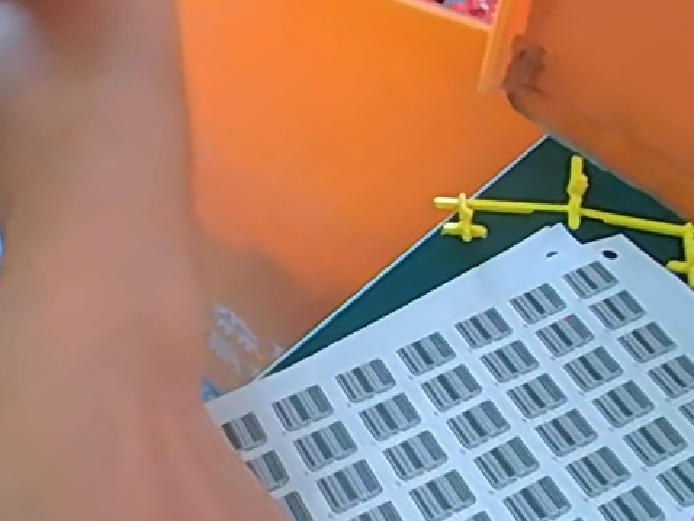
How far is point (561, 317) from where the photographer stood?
10.21 inches

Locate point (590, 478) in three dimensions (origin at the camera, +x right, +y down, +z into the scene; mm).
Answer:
(64, 57, 226)

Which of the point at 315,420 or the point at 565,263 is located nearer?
the point at 315,420

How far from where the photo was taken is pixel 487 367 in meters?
0.25

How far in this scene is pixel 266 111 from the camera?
1.673 feet

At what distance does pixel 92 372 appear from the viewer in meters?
0.17

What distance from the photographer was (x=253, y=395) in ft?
0.77

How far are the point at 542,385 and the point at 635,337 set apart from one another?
0.03 meters

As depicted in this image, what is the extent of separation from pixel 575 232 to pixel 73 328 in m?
0.17

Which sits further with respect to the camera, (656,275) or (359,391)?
(656,275)

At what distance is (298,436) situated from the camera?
22.8cm

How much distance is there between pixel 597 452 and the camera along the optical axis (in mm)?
231

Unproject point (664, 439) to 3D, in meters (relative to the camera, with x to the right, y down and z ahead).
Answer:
(0.086, 0.049, 0.234)

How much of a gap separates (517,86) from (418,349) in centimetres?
12.4

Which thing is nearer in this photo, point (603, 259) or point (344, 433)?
point (344, 433)

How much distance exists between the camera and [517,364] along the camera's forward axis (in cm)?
24.8

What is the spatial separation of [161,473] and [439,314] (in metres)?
0.12

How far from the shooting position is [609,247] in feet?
0.92

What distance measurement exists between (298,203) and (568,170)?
0.776 ft

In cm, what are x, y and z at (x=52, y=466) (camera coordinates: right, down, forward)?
(-5.3, 3.7, 15.2)

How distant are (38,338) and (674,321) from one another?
0.18 m
